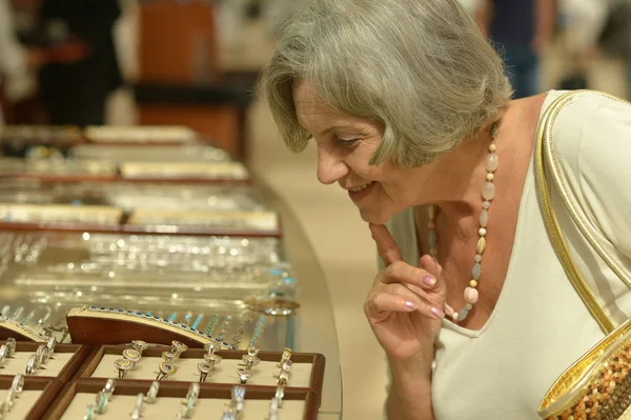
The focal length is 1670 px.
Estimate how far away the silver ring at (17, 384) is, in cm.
144.9
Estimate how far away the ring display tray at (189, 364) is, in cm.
152.8
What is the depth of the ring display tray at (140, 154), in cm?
284.3
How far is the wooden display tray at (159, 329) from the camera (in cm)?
157.5
